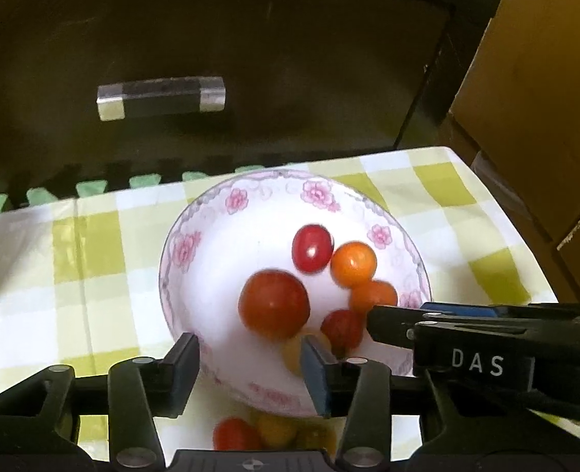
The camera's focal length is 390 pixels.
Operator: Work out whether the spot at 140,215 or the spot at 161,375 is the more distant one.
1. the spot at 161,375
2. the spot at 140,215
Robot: 2.
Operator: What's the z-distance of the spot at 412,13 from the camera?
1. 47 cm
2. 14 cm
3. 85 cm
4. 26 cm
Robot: 4.
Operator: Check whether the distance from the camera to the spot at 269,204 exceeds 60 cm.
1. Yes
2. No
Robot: 2.
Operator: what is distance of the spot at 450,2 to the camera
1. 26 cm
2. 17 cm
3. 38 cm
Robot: 1.
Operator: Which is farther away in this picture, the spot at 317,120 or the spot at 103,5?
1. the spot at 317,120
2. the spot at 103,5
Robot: 1.
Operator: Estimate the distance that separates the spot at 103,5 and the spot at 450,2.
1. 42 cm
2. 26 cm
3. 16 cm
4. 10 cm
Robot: 2.
